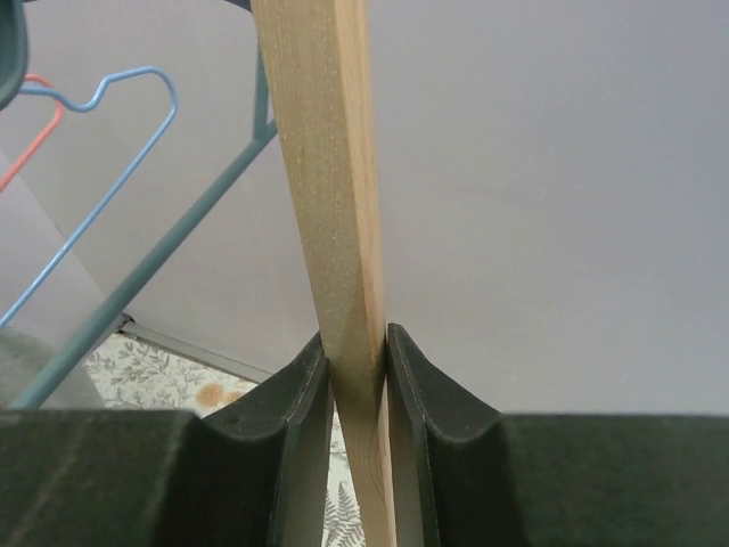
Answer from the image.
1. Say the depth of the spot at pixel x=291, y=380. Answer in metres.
0.096 m
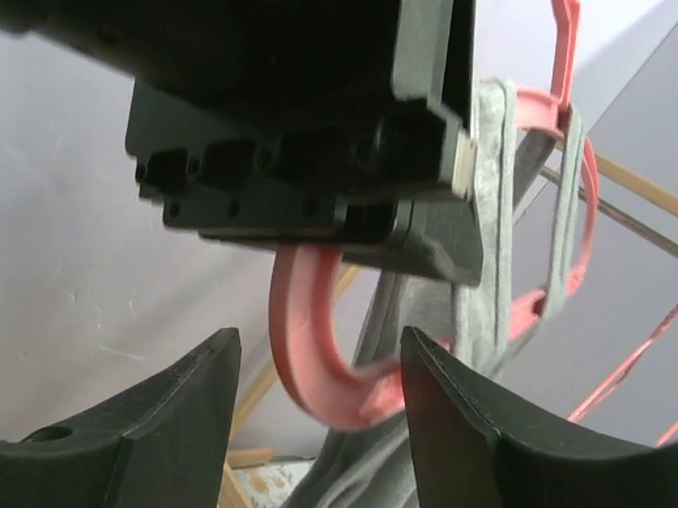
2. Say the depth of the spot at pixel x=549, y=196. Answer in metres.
0.768 m
